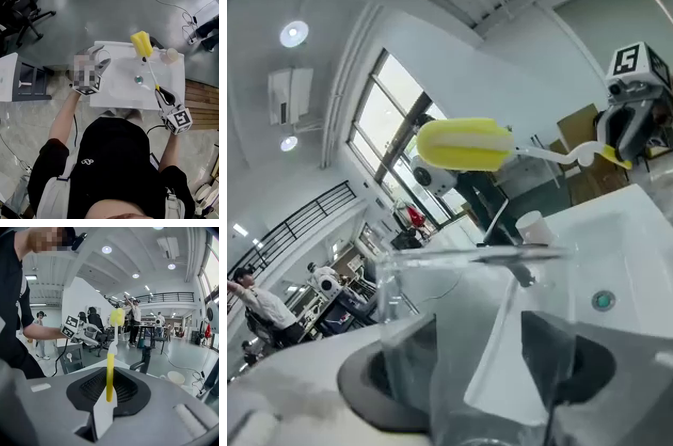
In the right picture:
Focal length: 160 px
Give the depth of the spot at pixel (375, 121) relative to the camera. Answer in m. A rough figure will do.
3.7 m.
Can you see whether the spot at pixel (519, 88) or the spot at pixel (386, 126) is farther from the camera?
The spot at pixel (386, 126).
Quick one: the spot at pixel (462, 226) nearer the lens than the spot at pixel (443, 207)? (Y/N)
Y.
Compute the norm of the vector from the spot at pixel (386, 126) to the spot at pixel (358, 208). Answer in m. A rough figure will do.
3.0 m.
